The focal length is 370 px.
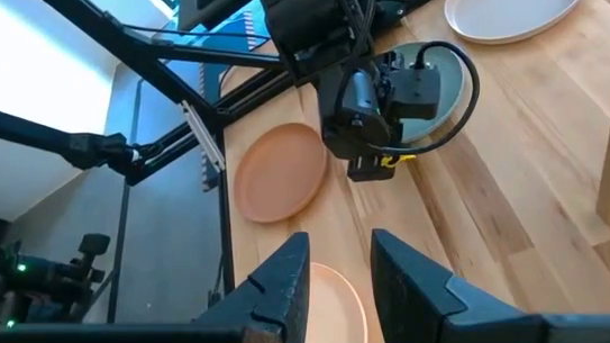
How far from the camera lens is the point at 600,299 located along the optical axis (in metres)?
0.339

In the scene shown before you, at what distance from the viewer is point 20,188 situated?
3.196 m

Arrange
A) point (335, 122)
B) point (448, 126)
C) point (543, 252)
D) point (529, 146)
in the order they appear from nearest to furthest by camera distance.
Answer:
1. point (335, 122)
2. point (543, 252)
3. point (529, 146)
4. point (448, 126)

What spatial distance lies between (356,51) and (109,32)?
0.461 m

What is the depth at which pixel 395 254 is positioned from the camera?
0.084m

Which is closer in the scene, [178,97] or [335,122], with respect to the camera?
[335,122]

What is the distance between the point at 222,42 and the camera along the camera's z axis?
0.755 metres

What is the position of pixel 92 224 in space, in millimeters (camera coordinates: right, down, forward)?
(-1537, 383, 2603)

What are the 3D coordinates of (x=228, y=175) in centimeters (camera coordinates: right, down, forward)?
(-14.9, 0.9, 71.0)

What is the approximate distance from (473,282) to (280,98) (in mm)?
494

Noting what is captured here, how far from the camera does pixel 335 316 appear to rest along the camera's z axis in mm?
464

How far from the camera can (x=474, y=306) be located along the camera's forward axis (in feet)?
0.201

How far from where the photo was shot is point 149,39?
0.622 meters

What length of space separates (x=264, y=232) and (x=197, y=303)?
1.319m

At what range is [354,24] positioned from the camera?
32.3 centimetres

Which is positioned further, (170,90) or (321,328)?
(170,90)

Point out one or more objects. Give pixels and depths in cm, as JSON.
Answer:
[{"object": "tan plate", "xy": [281, 173], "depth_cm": 63.5}, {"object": "pink plate", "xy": [337, 312], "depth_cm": 46.5}, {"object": "cream plate", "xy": [518, 7], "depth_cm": 54.4}]

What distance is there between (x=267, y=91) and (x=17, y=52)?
3343 millimetres
